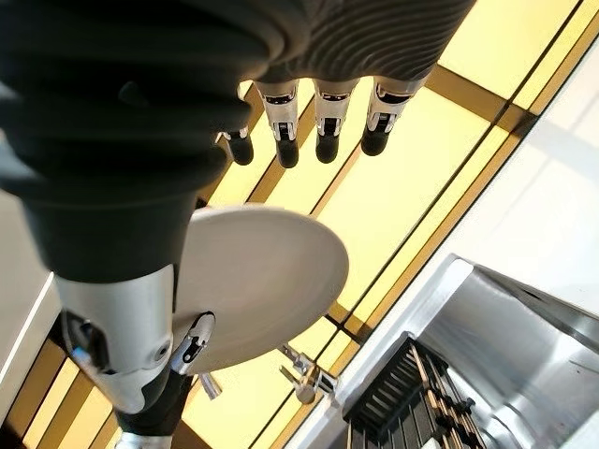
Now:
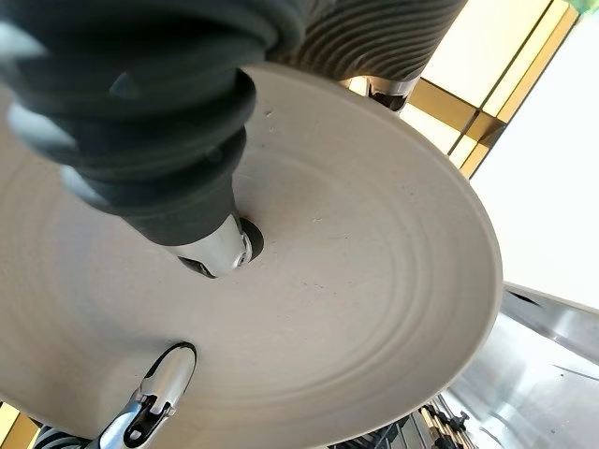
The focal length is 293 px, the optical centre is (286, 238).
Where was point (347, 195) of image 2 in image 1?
moved
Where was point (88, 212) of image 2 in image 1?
hidden
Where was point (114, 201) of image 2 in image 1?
on the gripper
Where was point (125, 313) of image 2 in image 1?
hidden
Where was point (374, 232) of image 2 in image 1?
moved
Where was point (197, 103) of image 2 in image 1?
on the gripper
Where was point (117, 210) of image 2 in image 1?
on the gripper
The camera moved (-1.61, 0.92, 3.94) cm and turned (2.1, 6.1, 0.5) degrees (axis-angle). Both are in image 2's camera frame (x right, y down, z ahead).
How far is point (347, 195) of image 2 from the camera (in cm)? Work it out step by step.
Match in image 1: it moved, so can't triangulate
Depth: about 11.6 cm
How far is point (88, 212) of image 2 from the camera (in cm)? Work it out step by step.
Match in image 1: hidden, so can't triangulate
Depth: about 11.6 cm
